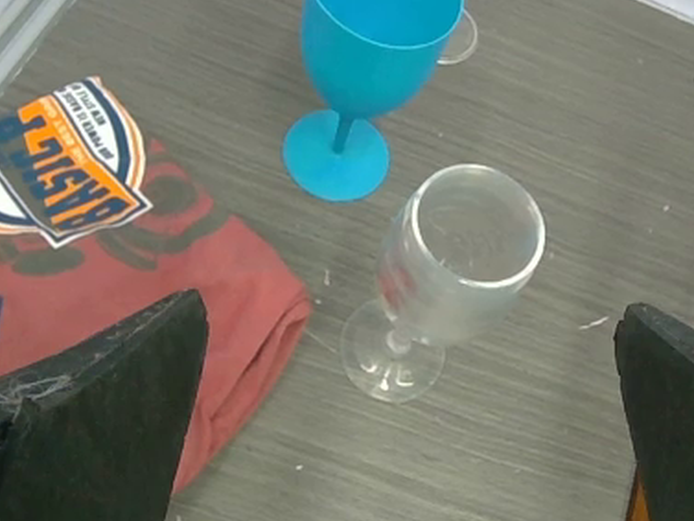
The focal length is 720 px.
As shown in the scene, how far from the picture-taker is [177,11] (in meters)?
0.537

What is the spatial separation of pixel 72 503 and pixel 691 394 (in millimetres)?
88

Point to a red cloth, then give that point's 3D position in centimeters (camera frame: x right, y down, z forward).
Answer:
[52,247], at (-15.7, -0.7, 40.3)

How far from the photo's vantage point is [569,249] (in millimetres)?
505

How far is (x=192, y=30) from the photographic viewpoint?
53.3 centimetres

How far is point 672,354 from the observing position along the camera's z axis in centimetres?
11.3

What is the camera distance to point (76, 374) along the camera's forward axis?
0.103 meters

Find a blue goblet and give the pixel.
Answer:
[374,35]

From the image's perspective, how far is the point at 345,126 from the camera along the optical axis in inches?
18.54

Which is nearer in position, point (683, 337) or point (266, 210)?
point (683, 337)

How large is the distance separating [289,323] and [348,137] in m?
0.164

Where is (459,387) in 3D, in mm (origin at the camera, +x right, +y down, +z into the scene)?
(71, 80, 453)

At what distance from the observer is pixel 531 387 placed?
460mm

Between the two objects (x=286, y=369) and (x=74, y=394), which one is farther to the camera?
(x=286, y=369)

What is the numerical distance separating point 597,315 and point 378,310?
155mm

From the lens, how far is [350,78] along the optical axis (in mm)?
375

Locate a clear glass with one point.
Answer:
(448, 264)

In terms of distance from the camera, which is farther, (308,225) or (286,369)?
(308,225)

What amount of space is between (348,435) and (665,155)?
340 millimetres

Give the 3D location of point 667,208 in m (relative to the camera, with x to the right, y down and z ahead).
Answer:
(0.247, -0.040, 0.533)
